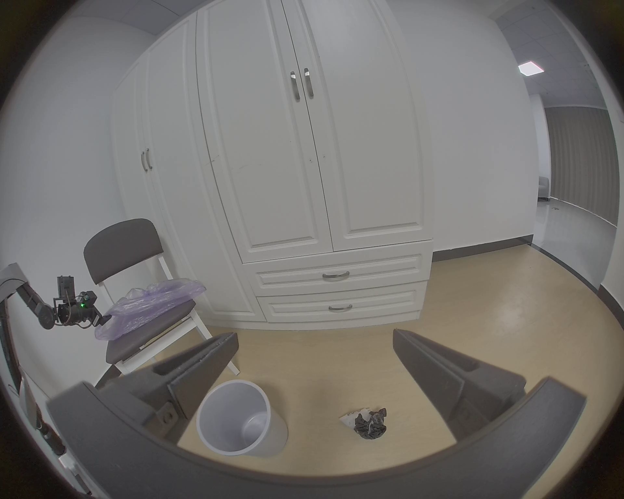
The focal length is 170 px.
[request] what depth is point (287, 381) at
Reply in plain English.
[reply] About 602 millimetres.
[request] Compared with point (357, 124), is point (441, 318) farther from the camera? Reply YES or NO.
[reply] YES.
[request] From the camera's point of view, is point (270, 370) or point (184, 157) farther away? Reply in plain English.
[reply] Point (270, 370) is the more distant one.
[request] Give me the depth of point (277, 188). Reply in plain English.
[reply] Maybe 570 millimetres.
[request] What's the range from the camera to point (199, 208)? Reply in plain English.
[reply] Point (199, 208) sits about 630 millimetres away.
